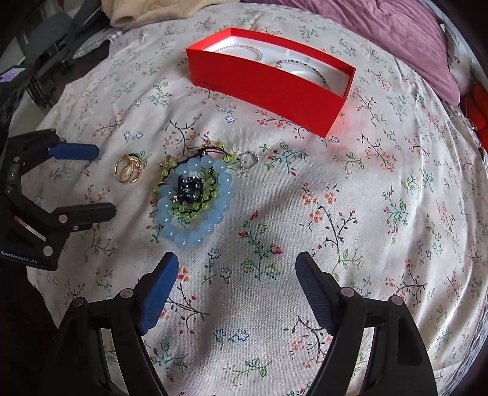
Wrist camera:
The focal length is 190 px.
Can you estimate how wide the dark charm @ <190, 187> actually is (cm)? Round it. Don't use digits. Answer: Two centimetres
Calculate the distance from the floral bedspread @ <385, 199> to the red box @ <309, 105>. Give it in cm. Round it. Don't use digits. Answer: Twelve centimetres
